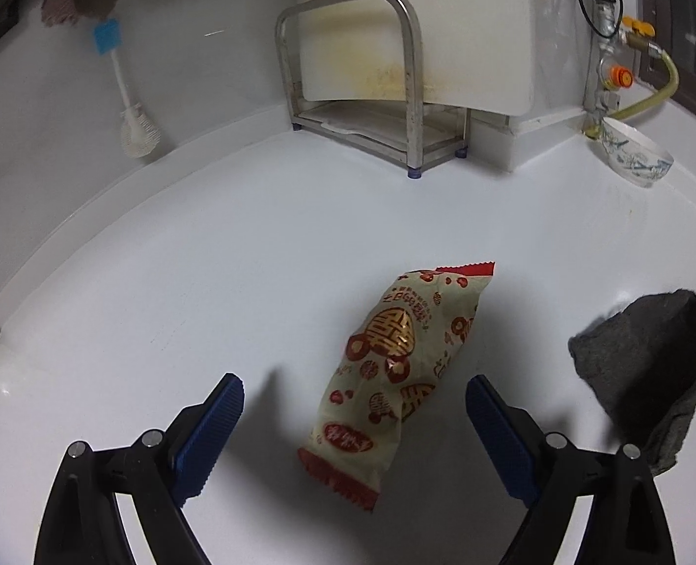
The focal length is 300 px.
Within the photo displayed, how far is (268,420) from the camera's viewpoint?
0.12m

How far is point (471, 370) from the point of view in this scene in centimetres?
13.0

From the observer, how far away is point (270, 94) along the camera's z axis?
32.8 centimetres

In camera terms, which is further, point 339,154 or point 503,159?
point 339,154

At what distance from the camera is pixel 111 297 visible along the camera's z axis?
196mm

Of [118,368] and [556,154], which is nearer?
[118,368]

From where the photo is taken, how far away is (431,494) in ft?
0.31

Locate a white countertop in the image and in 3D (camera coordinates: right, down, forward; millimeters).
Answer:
(208, 285), at (-94, 2, 188)

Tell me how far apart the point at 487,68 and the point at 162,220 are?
0.31 meters

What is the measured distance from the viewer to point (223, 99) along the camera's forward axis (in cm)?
29.6

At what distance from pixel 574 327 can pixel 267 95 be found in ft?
1.32

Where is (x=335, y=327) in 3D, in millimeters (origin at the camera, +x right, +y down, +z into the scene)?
(-7, 23, 155)

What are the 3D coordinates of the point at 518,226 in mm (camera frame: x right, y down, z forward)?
(126, -43, 194)

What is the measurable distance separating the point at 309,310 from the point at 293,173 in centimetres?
17.0

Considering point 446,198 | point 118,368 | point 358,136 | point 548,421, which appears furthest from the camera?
point 358,136

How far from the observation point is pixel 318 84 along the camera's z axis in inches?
11.29

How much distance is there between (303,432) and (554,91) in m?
0.42

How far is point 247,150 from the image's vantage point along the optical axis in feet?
1.13

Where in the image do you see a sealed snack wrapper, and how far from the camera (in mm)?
(395, 374), 101 mm
